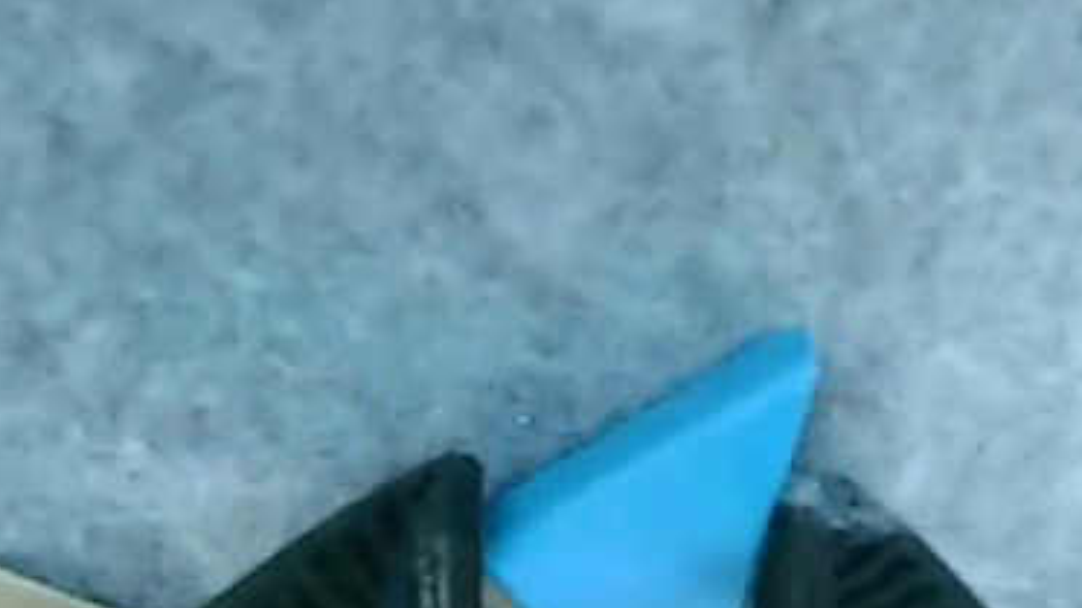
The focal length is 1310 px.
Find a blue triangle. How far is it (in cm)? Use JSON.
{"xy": [652, 530], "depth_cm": 10.9}
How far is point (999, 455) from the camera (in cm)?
11.7
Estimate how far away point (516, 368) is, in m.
0.114
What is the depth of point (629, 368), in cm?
11.4
